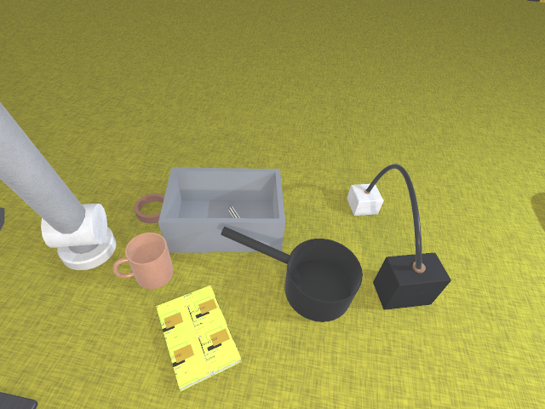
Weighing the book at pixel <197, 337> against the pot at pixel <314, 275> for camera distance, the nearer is the book.
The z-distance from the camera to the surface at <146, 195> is 98 cm.
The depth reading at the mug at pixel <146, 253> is 83 cm.
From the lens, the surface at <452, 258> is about 92 cm away.
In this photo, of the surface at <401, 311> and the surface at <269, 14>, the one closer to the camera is the surface at <401, 311>.
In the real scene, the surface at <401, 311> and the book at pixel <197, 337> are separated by 48 cm, point to point.
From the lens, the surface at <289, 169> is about 113 cm away.
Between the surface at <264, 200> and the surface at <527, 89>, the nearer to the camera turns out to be the surface at <264, 200>.
